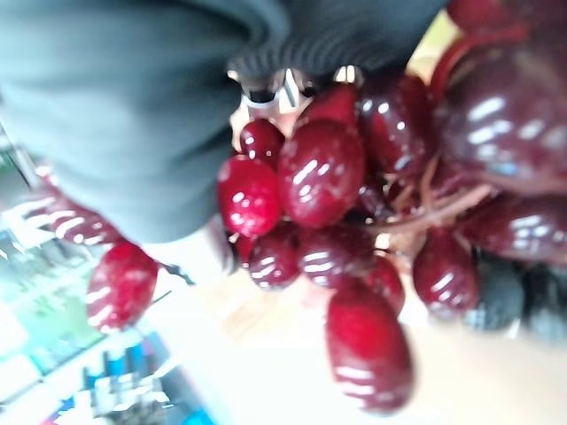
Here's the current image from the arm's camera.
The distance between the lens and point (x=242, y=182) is 87 mm.
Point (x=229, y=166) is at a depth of 87 mm.
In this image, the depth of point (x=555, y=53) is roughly 55 mm.
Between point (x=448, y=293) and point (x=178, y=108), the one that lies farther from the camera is point (x=448, y=293).
